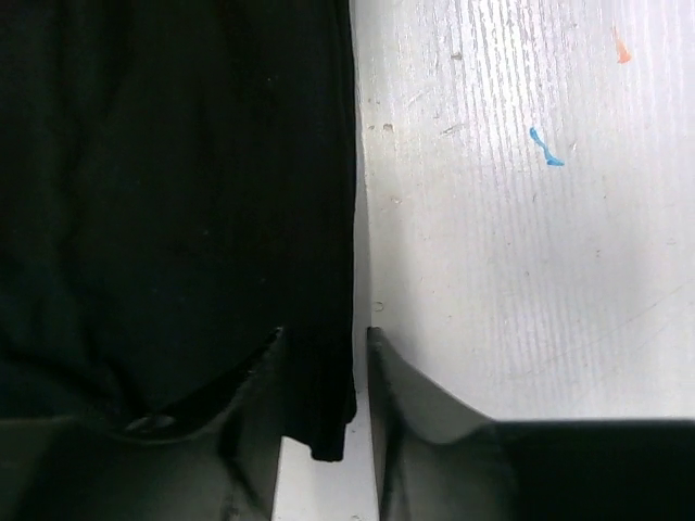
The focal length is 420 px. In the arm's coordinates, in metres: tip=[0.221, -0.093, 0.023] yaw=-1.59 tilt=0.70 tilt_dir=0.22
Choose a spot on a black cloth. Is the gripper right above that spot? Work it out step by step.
Black cloth: pixel (177, 140)
Where the gripper would land: (338, 324)
Gap right in the image: about -0.059 m
Gap up in the image: about 0.068 m
Image right, in the arm's axes = (cos(yaw), sin(yaw)) = (cos(-1.59), sin(-1.59)) = (-0.019, -1.000)
Image up, in the arm's axes = (-sin(yaw), cos(yaw)) = (1.000, -0.019)
Move = gap right * image right + gap up * image up = -0.059 * (-0.019, -1.000) + 0.068 * (1.000, -0.019) = (0.069, 0.058) m
Goal = tip + move = (0.221, -0.093) + (0.069, 0.058) = (0.290, -0.035) m
Distance to move = sqrt(0.069^2 + 0.058^2) = 0.090 m
Lined up (within 0.02 m)? 0.090 >= 0.02, so no
